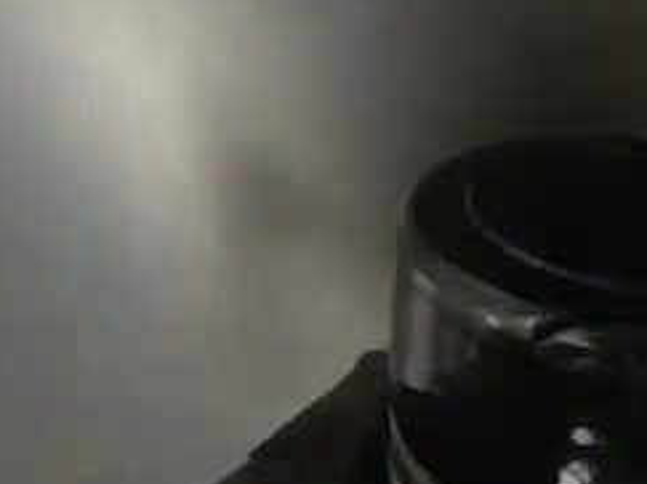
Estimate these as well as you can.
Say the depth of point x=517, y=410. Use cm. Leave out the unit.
7
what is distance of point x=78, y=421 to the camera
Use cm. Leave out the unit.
18
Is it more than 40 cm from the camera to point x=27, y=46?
no
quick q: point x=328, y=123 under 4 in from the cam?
no
